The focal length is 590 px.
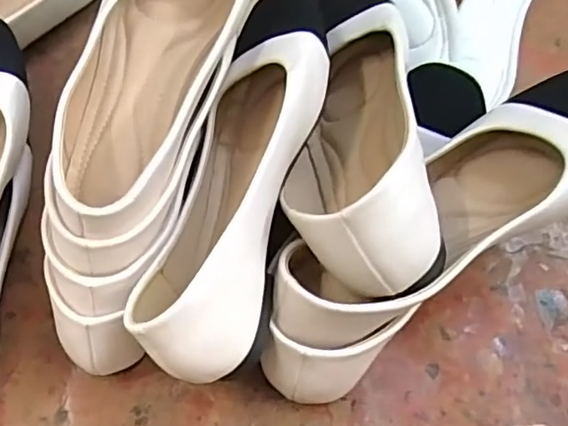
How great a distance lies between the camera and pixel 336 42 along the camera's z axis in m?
0.407

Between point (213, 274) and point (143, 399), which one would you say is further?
point (143, 399)

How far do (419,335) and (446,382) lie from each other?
33 mm

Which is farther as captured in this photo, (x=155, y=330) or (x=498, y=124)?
(x=498, y=124)

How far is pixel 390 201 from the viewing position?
0.283 metres

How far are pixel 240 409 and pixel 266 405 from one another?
0.65 inches

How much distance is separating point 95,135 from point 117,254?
78 millimetres

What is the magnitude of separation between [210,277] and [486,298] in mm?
210

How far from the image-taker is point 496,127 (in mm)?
364

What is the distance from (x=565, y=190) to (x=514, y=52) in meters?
0.198

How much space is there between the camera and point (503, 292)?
1.338 ft

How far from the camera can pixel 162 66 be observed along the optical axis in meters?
0.355

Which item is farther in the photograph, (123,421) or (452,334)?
(452,334)

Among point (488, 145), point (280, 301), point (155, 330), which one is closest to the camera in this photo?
point (155, 330)

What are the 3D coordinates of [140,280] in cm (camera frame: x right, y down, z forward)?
(-7.8, 3.6, 31.1)

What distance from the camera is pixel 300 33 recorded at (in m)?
0.349

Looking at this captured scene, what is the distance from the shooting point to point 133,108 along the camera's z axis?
347 millimetres

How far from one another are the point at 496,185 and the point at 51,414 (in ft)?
1.010

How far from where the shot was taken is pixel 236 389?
1.201 ft

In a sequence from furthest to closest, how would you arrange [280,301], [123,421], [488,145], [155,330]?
[488,145]
[123,421]
[280,301]
[155,330]

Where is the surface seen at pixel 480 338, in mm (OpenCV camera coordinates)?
(122, 80, 388)

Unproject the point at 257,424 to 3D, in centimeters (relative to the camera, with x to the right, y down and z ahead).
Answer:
(-1.7, 12.9, 35.5)

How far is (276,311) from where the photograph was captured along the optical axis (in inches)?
12.70
